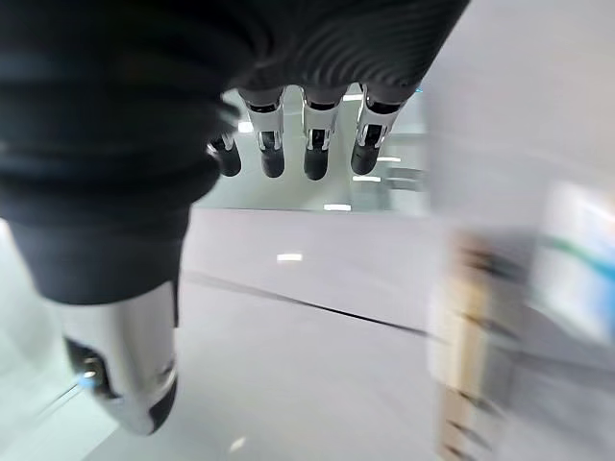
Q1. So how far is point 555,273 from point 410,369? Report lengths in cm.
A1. ~28.0cm

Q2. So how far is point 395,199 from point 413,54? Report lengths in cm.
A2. ~37.0cm

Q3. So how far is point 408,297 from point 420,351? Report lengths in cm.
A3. ~10.9cm

